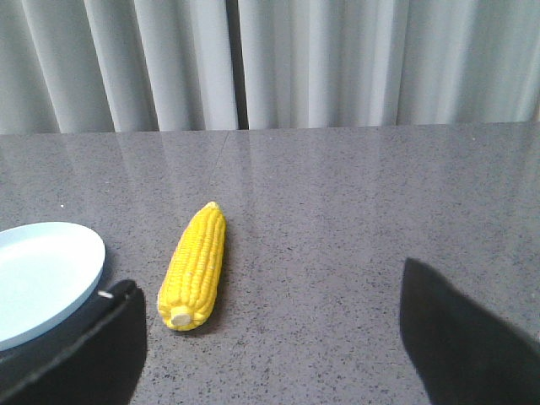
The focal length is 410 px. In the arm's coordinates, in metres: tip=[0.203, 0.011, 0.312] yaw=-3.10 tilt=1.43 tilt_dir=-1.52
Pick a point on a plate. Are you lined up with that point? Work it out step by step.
Plate: at (46, 273)
Going straight down, the gripper lands: below the picture
Gap right in the picture ≈ -0.255 m
Gap up in the picture ≈ 0.264 m
Picture right, in the arm's axes = (cos(yaw), sin(yaw)) = (cos(-3.10), sin(-3.10)) = (-0.999, -0.042)
Picture up, in the arm's axes = (-sin(yaw), cos(yaw)) = (0.042, -0.999)
Move = gap right × picture right + gap up × picture up = -0.255 × (-0.999, -0.042) + 0.264 × (0.042, -0.999) = (0.266, -0.253) m
Goal = tip + move = (0.203, 0.011) + (0.266, -0.253) = (0.469, -0.242) m
Length of the move = √(0.266² + (-0.253)²) = 0.367 m
Lined up (within 0.02 m)? 0.367 ≥ 0.02, so no
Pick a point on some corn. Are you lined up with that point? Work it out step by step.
Corn: at (195, 266)
Going straight down, the gripper lands: below the picture
Gap right in the picture ≈ -0.083 m
Gap up in the picture ≈ 0.216 m
Picture right, in the arm's axes = (cos(yaw), sin(yaw)) = (cos(-3.10), sin(-3.10)) = (-0.999, -0.042)
Picture up, in the arm's axes = (-sin(yaw), cos(yaw)) = (0.042, -0.999)
Move = gap right × picture right + gap up × picture up = -0.083 × (-0.999, -0.042) + 0.216 × (0.042, -0.999) = (0.092, -0.212) m
Goal = tip + move = (0.203, 0.011) + (0.092, -0.212) = (0.295, -0.201) m
Length of the move = √(0.092² + (-0.212)²) = 0.231 m
Lined up (within 0.02 m)? 0.231 ≥ 0.02, so no
